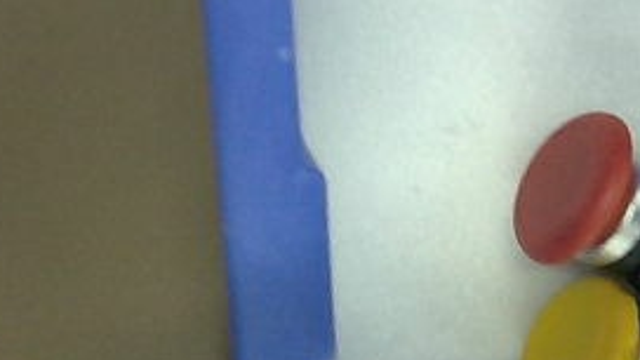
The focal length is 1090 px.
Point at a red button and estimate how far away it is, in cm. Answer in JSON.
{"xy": [575, 194], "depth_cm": 25.1}
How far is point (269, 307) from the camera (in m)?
0.14
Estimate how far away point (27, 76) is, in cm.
26.7
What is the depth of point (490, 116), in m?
0.27
